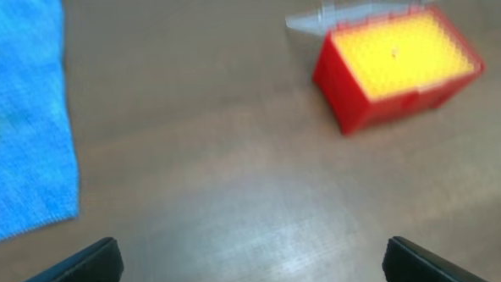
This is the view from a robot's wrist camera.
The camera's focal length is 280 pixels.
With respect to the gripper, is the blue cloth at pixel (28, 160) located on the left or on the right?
The blue cloth at pixel (28, 160)? left.
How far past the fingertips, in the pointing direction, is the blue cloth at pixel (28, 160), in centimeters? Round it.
13 cm along the approach axis.
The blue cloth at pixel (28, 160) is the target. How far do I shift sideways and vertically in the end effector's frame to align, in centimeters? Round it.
It's 20 cm left and 4 cm down.
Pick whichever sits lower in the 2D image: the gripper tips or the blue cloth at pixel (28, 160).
In the 2D image, the gripper tips appear lower than the blue cloth at pixel (28, 160).
